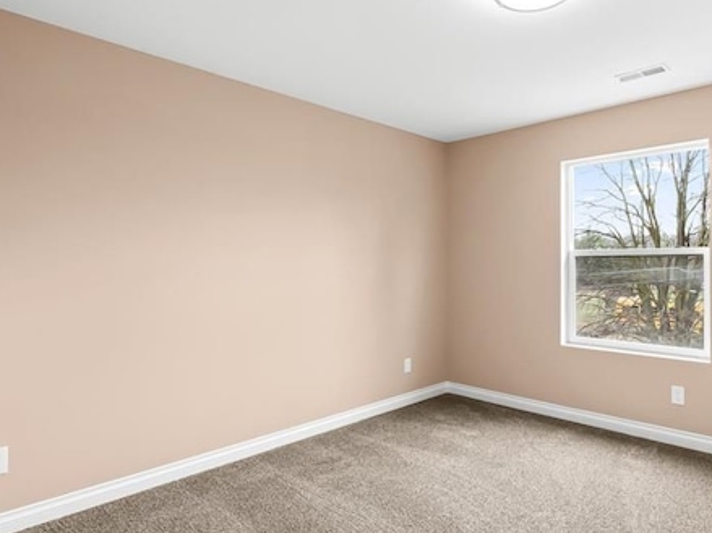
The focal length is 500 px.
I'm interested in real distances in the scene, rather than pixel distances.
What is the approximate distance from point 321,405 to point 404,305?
1147mm

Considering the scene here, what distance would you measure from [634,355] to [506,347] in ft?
3.54

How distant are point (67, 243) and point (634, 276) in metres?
3.64

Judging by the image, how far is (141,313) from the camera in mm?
2938

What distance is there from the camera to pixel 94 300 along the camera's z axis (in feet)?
9.10

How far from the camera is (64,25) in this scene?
8.75 feet

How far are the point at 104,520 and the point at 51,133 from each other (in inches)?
75.2

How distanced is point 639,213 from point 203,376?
3256 millimetres

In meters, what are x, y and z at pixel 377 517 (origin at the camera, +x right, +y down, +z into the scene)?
(0.11, 1.24, 2.46)

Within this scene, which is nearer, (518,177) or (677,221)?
(677,221)

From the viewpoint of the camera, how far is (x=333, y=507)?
2.58 metres

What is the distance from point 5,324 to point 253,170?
1.57 m

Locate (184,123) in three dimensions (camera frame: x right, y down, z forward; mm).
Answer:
(-996, -844, 3098)

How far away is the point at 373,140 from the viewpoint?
13.6ft

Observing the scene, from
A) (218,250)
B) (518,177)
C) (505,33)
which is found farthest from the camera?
(518,177)

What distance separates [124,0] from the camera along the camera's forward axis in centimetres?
240

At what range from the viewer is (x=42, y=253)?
263 cm

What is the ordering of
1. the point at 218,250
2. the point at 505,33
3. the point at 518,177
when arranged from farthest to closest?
the point at 518,177 > the point at 218,250 > the point at 505,33

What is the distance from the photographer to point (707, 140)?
303 centimetres

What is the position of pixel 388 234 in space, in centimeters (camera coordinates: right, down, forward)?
(29, -28, 424)

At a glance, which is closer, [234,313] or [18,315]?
[18,315]

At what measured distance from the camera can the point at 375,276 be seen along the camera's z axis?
4.15m

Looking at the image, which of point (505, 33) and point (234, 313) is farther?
point (234, 313)
